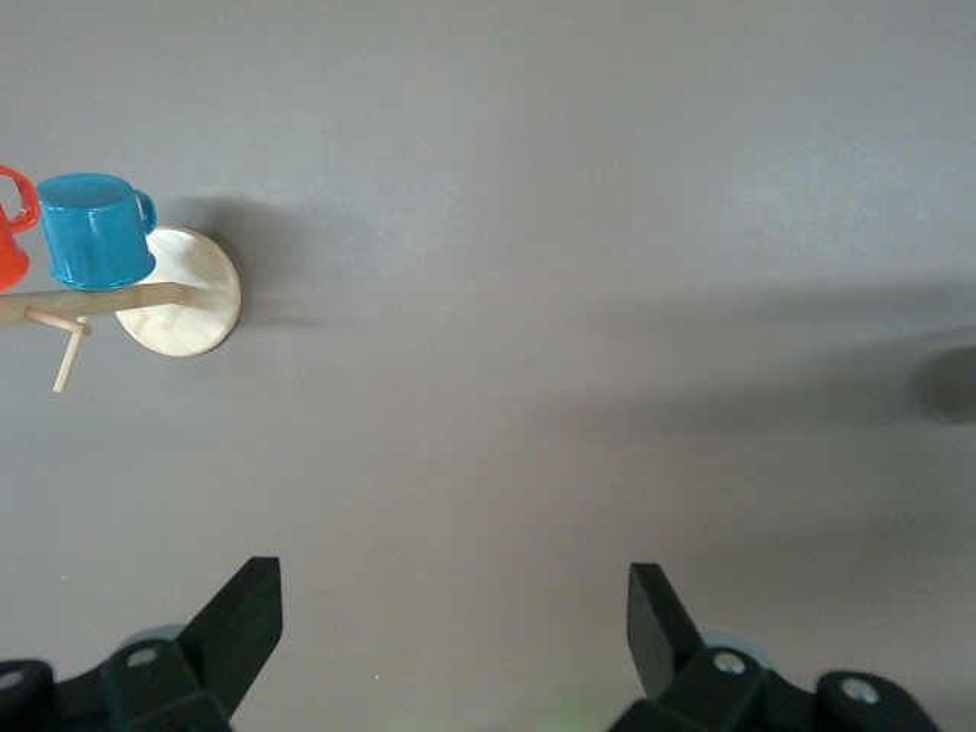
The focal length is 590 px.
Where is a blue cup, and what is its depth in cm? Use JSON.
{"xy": [96, 220], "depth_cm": 43.5}
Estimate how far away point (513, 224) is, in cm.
58.3
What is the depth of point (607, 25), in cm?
54.7
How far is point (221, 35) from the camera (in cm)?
55.6
